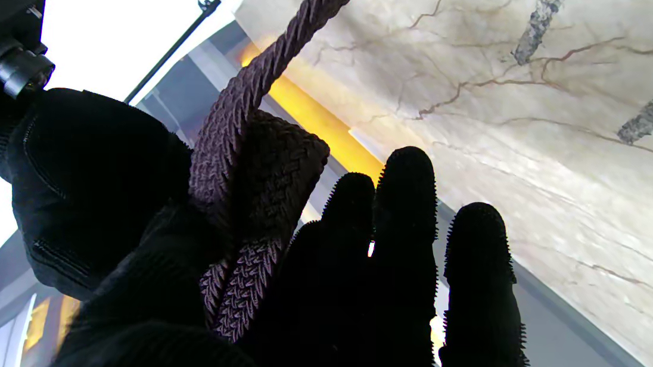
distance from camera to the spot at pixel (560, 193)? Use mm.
220 mm

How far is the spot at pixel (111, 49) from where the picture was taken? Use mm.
872 mm

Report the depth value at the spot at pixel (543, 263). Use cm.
33.9 cm

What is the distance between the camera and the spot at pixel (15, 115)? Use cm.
13.6 cm

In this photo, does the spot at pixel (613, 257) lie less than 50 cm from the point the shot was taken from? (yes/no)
yes

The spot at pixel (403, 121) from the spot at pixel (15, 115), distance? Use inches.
12.7 in

